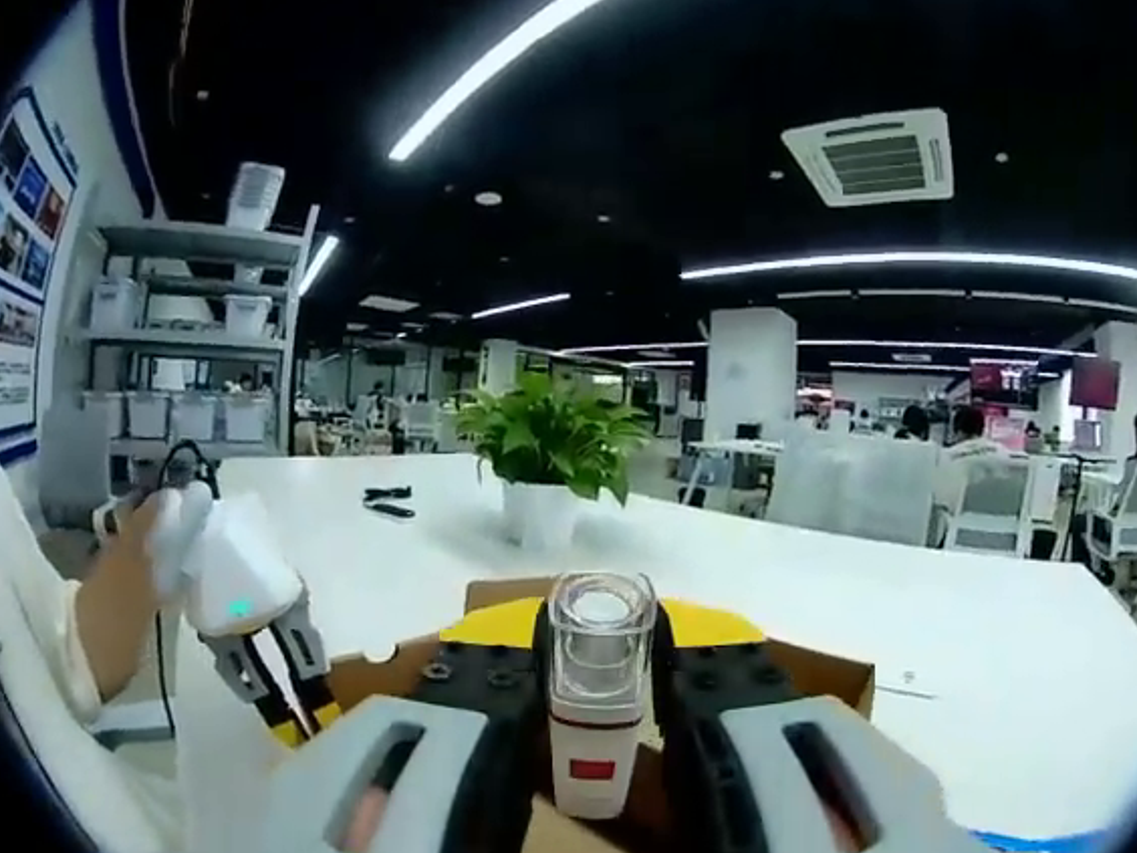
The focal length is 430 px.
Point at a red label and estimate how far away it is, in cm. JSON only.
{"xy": [581, 767], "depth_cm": 8.8}
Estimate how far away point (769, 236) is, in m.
3.182
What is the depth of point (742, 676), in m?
0.067
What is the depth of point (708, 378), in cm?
522.4
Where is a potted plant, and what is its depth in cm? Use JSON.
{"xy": [559, 444], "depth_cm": 74.5}
